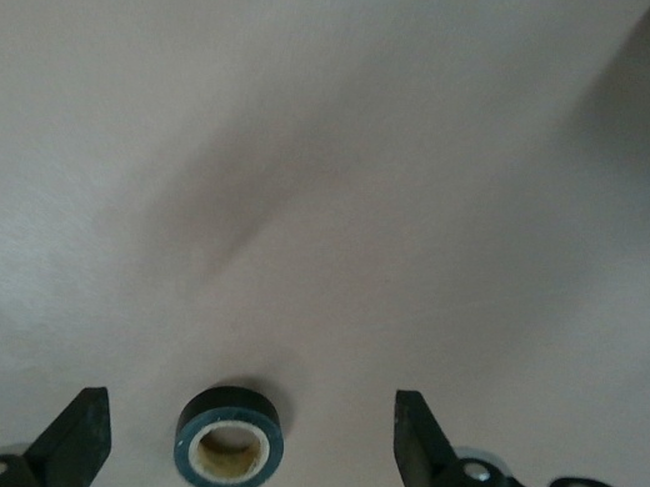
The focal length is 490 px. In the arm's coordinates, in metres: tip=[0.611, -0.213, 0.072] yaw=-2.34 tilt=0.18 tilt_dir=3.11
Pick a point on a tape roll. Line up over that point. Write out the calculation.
Tape roll: pixel (230, 437)
Going straight down, the gripper lands at: (243, 334)
Gap right in the picture ≈ -0.009 m
Gap up in the picture ≈ -0.056 m
Picture right, in the arm's axes = (cos(yaw), sin(yaw)) = (cos(-2.34), sin(-2.34)) = (-0.696, -0.718)
Picture up, in the arm's axes = (-sin(yaw), cos(yaw)) = (0.718, -0.696)
Move = gap right × picture right + gap up × picture up = -0.009 × (-0.696, -0.718) + (-0.056) × (0.718, -0.696) = (-0.034, 0.045) m
Target = tip + move = (0.611, -0.213) + (-0.034, 0.045) = (0.577, -0.168) m
Length of the move = √((-0.034)² + 0.045²) = 0.056 m
Lined up before moving (within 0.02 m)? 0.056 ≥ 0.02, so no
